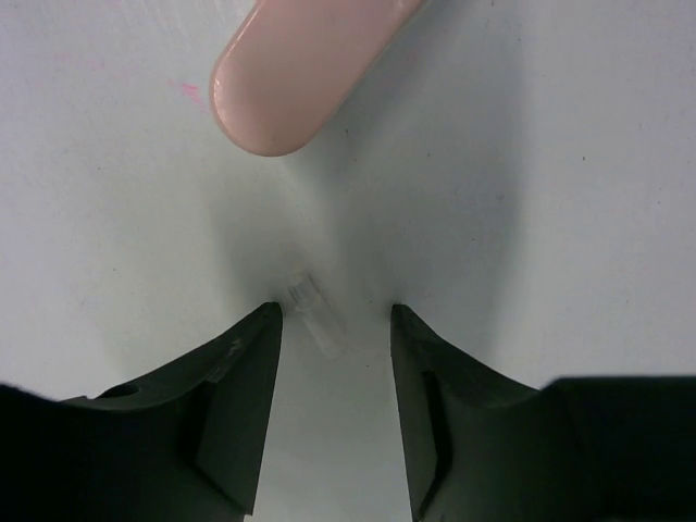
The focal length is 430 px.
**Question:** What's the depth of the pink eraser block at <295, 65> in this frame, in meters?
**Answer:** Roughly 0.081 meters.

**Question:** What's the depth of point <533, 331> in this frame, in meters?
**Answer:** Roughly 0.153 meters.

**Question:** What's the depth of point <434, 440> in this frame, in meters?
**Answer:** Roughly 0.075 meters.

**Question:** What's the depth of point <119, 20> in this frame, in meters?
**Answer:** Roughly 0.106 meters.

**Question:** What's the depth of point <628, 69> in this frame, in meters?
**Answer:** Roughly 0.110 meters.

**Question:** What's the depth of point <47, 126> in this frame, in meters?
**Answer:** Roughly 0.119 meters.

